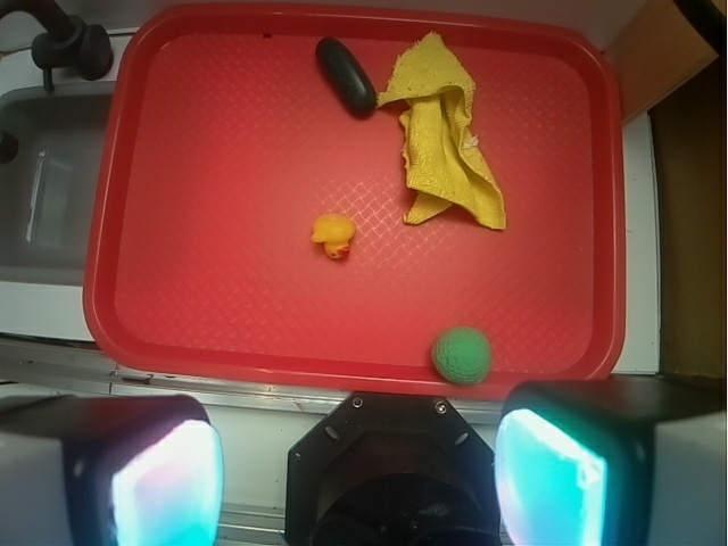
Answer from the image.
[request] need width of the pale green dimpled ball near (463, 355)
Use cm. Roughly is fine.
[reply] about 4 centimetres
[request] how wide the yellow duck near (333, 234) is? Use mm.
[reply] about 29 millimetres
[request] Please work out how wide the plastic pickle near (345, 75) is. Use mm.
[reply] about 27 millimetres
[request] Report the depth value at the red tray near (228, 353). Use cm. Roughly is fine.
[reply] about 29 centimetres
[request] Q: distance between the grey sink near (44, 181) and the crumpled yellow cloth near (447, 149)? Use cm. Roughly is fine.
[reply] about 35 centimetres
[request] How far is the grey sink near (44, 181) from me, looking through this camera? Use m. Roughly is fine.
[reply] about 0.31 metres
